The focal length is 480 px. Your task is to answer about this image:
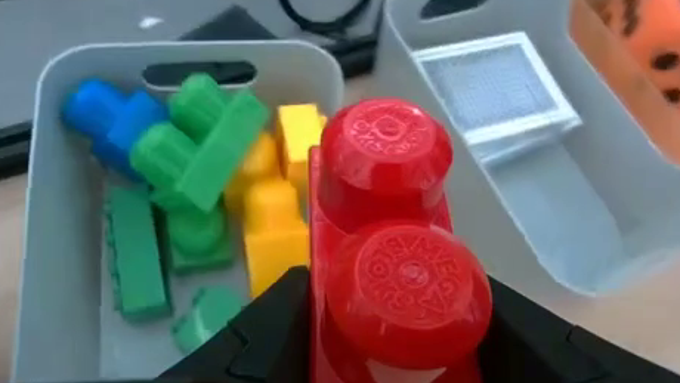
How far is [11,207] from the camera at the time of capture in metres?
0.257

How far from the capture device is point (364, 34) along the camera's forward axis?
13.74 inches

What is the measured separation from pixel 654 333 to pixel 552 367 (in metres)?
0.296

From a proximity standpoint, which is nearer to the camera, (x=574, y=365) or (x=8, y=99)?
(x=574, y=365)

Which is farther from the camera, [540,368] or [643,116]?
[643,116]

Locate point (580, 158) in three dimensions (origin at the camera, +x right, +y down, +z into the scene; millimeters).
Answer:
(169, -23, 336)

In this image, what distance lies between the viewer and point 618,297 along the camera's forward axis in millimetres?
303

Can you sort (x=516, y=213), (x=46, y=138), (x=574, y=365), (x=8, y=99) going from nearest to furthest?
(x=574, y=365)
(x=46, y=138)
(x=516, y=213)
(x=8, y=99)

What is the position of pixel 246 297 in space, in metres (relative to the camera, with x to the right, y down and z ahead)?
(-0.049, 0.056, 0.252)

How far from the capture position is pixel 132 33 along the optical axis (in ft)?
4.473

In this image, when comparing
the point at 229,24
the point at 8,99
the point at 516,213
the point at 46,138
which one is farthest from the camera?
the point at 8,99

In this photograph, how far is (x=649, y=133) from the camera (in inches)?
11.91

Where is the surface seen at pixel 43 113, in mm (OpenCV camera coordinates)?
(-130, -34, 209)

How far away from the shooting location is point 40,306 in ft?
0.592

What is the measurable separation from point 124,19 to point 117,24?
0.026 metres

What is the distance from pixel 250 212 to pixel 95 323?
0.091 metres

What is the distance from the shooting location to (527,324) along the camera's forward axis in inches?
2.91

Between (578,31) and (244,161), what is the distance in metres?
0.248

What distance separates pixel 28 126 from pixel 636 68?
368 millimetres

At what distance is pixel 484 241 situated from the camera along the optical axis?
0.826 feet

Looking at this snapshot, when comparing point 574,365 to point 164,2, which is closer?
point 574,365

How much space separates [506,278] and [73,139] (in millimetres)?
228

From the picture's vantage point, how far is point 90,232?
0.241m
